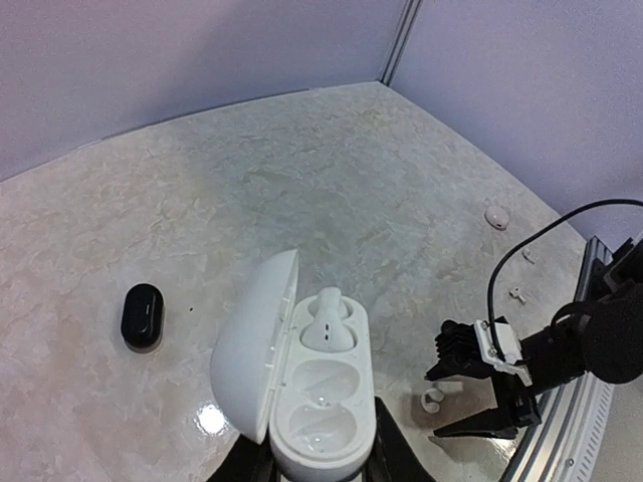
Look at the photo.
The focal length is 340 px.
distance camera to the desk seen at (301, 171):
20.6 in.
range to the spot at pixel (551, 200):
28.8 in.
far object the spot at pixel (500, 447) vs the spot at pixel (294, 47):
The spot at pixel (294, 47).
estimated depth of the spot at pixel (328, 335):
3.6 in.
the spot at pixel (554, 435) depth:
12.3 in.
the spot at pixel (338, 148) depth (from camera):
23.4 in.
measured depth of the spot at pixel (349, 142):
24.3 in.
